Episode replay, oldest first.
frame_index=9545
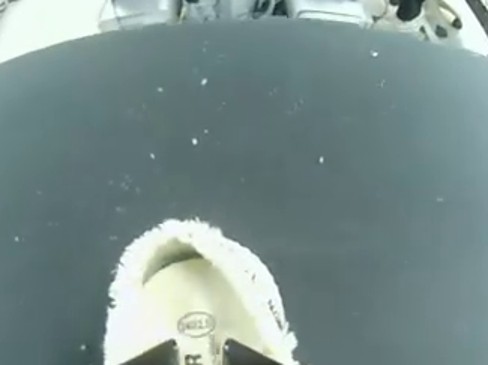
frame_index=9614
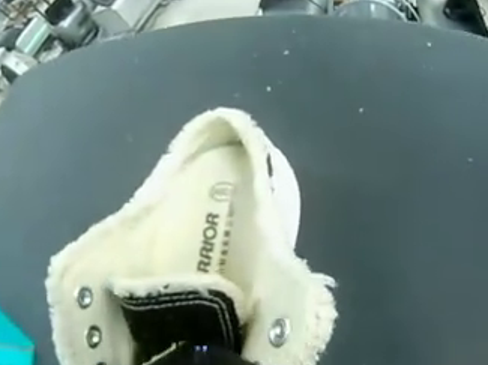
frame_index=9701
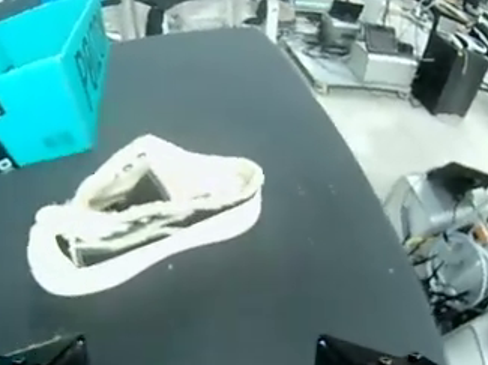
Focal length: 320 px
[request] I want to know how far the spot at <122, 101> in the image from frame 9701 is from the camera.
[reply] approximately 512 mm
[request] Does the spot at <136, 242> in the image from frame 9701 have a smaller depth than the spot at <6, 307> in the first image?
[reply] nope
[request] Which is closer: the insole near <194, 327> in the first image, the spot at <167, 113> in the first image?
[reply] the insole near <194, 327> in the first image
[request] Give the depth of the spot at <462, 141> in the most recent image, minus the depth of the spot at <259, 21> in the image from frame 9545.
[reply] 1606 mm
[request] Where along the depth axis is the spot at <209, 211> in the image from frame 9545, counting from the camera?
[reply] approximately 168 mm
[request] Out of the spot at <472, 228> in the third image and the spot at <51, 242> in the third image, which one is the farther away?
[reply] the spot at <472, 228> in the third image
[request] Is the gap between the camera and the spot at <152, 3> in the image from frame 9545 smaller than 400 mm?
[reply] nope
